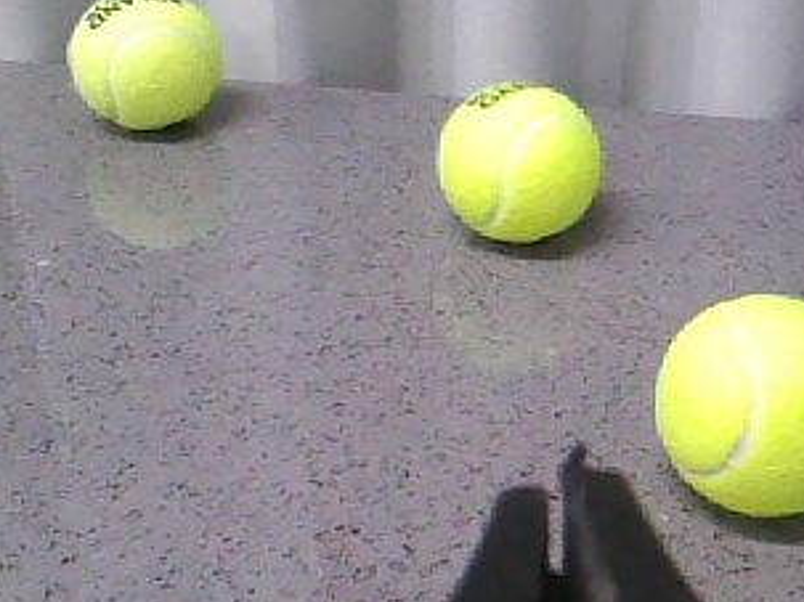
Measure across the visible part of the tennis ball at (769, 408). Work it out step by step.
True size ~ 6.4 cm
Edges: (769, 295), (769, 515)
Size in the image = 515 - 295 = 220 px
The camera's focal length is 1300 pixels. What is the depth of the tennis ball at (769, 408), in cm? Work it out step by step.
Distance = focal length * true size / size in the image = 1300 * 6.4 / 220 = 37.8 cm
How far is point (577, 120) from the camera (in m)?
0.525
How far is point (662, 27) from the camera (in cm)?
68.9
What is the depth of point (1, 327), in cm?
47.4
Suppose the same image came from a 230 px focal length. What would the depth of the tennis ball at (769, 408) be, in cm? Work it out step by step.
Distance = focal length * true size / size in the image = 230 * 6.4 / 220 = 6.7 cm
